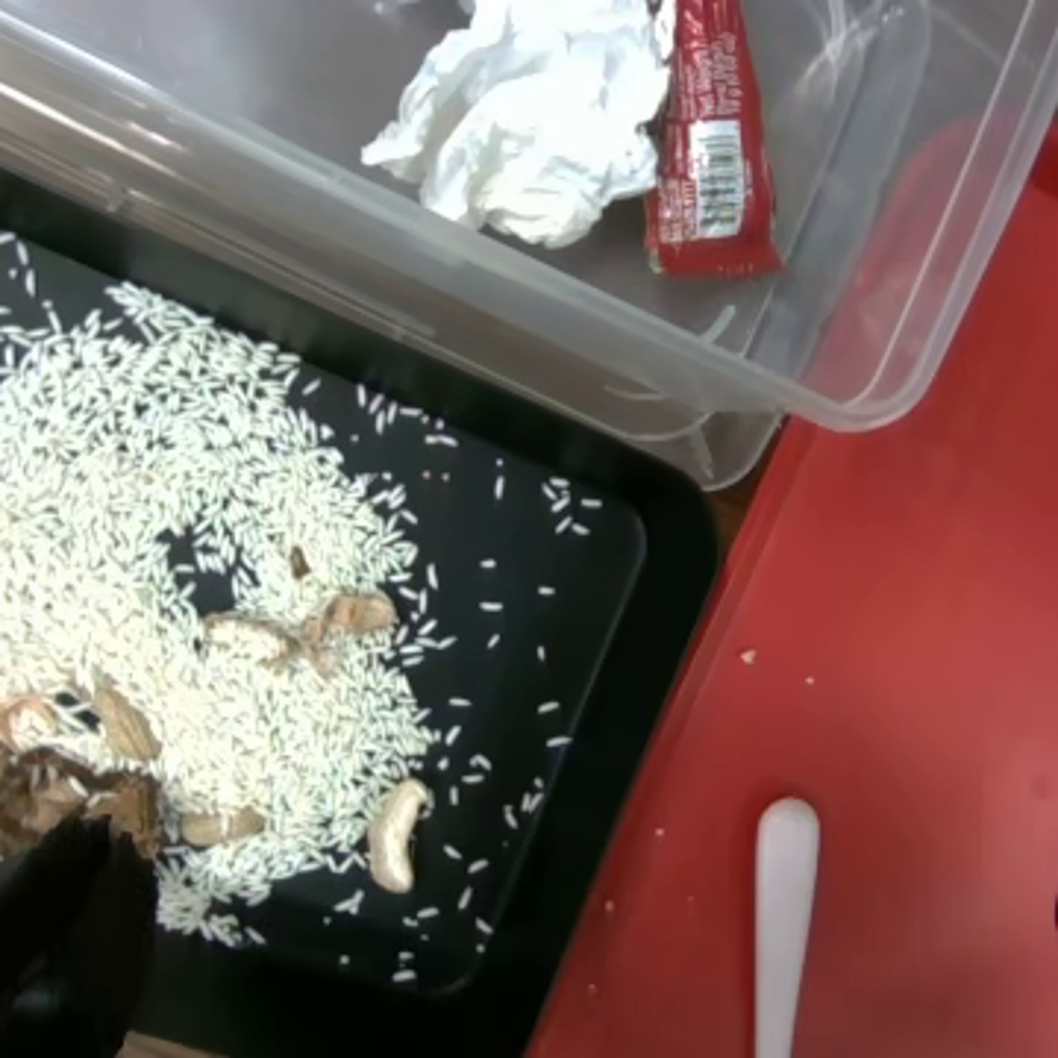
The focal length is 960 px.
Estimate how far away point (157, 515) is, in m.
0.267
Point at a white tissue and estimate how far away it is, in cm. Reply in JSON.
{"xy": [518, 136], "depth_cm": 26.0}
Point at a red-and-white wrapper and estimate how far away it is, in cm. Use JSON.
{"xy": [712, 201], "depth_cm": 28.0}
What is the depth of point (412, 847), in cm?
28.8
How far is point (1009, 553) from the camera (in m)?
0.338
